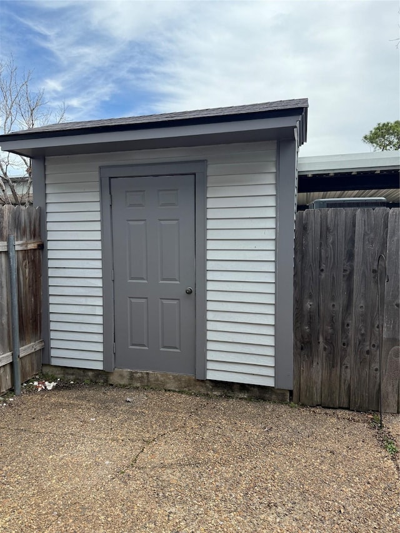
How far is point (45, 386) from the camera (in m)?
3.94
